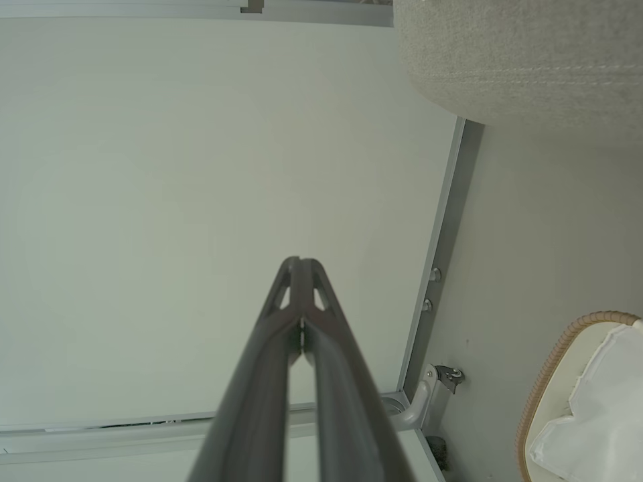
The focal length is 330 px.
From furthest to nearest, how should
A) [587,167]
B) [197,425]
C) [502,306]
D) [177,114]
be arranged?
[197,425] → [502,306] → [177,114] → [587,167]

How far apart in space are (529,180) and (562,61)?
0.527 m

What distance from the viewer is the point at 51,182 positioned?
1.965ft

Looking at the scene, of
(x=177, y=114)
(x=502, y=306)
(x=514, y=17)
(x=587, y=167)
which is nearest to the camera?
(x=514, y=17)

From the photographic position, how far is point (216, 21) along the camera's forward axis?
22.50 inches

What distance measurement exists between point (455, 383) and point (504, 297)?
27.5 cm

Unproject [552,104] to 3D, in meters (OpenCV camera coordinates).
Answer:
(0.135, -0.080, 0.206)

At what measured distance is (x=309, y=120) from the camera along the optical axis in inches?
26.07

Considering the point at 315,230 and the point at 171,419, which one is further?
the point at 171,419

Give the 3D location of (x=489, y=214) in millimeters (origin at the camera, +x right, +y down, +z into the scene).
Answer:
(360, -56, 741)

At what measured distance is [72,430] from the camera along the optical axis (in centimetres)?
83.2

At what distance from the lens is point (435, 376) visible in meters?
0.877

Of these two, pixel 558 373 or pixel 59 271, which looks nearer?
pixel 558 373

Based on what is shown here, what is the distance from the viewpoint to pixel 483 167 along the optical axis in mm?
763

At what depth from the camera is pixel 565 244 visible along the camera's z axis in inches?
22.12

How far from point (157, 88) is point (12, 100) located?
25.8 centimetres

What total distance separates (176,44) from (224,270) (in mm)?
448

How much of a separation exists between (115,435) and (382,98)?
110.2 centimetres

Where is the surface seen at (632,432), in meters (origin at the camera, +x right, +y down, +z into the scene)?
(0.372, 0.227, 0.385)

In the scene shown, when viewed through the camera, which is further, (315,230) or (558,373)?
(315,230)

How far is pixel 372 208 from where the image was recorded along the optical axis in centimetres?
75.8

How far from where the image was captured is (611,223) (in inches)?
19.33

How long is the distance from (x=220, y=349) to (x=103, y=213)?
0.433 meters
